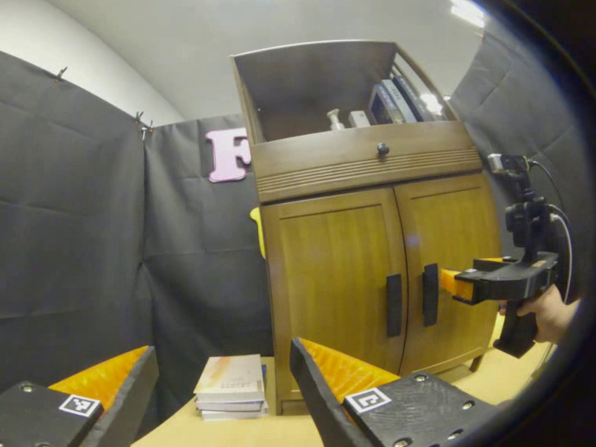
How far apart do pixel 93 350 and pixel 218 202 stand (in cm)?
89.1

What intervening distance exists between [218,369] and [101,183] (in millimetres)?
952

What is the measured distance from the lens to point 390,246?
20.70 inches

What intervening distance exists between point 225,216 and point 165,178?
399 mm

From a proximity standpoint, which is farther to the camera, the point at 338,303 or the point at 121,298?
the point at 121,298

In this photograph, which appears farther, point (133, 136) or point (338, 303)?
point (133, 136)

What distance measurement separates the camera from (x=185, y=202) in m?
1.086

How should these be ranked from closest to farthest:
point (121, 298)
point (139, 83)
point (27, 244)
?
point (27, 244) → point (121, 298) → point (139, 83)

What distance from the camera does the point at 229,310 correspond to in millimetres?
1002

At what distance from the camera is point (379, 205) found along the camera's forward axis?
0.536 m

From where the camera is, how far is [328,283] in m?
0.517

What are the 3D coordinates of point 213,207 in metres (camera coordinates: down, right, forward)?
(-0.085, -0.385, 1.103)

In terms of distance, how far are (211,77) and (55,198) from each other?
2310mm

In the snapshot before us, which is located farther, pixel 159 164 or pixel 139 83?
pixel 139 83

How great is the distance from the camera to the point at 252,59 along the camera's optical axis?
719mm

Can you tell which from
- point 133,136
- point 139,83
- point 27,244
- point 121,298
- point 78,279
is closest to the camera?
point 27,244

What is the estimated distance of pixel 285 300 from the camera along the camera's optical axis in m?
0.512

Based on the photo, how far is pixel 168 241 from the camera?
1005mm

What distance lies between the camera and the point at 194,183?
1131 mm

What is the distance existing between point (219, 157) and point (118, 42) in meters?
1.906

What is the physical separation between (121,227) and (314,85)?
1056 mm

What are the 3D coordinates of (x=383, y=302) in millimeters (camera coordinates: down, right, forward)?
(191, 200, 514)

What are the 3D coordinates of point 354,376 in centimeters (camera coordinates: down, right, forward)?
(8.4, 3.6, 10.3)
